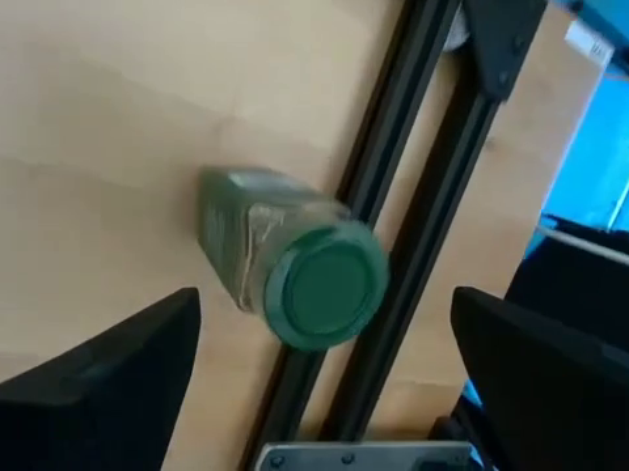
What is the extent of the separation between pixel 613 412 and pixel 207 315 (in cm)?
20.7

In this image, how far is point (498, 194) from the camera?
1.030 ft

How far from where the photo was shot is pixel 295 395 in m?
0.270

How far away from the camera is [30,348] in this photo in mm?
204

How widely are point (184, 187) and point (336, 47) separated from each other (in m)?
0.110

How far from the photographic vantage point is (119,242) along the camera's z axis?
0.685 feet

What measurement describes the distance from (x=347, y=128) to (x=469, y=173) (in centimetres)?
8.6

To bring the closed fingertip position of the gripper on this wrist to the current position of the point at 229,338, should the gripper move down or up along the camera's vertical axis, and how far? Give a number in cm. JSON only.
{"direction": "down", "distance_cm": 4.3}

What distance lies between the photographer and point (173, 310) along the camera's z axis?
0.086m

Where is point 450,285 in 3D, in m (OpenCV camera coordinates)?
(0.098, 0.037, 0.316)

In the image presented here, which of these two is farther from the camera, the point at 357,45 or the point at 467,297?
the point at 357,45

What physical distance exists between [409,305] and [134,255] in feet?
0.570

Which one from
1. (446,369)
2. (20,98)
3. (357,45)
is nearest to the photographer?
(20,98)

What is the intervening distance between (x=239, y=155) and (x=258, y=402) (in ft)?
0.524

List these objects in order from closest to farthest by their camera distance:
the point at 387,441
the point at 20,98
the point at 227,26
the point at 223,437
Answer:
the point at 20,98, the point at 227,26, the point at 223,437, the point at 387,441

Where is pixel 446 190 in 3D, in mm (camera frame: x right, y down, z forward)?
(82, -28, 271)

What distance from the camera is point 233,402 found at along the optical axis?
26.6 cm

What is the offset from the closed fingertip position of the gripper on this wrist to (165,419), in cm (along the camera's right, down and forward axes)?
(-3.3, 1.7, -2.8)

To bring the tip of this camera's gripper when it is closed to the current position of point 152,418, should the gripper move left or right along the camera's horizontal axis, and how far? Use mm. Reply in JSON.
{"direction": "left", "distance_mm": 33}

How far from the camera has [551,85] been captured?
307 millimetres

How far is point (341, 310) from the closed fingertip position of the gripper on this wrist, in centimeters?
3.6

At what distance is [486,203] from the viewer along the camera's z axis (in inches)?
12.26

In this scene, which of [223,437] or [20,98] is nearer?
[20,98]

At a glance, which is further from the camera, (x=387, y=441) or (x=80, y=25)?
(x=387, y=441)

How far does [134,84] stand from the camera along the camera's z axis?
0.191m

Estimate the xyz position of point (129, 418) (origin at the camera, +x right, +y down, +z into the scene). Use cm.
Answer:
(-3.0, 2.9, 6.6)

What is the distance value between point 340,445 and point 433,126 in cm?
21.9
